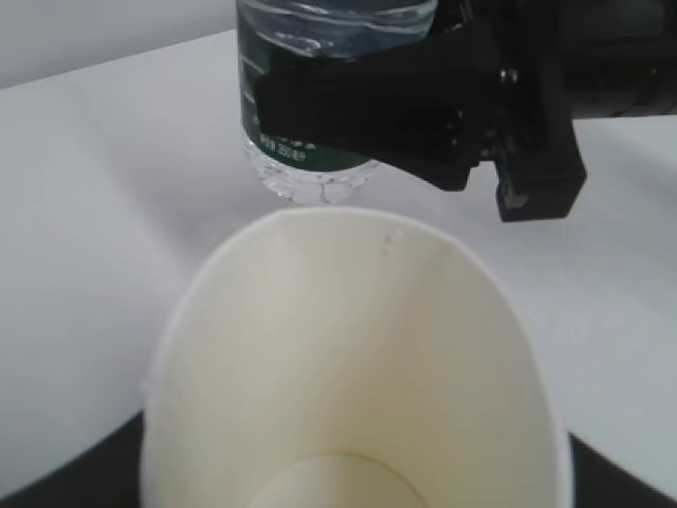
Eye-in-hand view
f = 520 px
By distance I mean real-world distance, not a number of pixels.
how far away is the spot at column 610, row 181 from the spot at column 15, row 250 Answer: 40.6cm
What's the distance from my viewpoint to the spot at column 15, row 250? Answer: 28.8cm
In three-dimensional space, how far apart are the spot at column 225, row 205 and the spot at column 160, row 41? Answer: 22.7cm
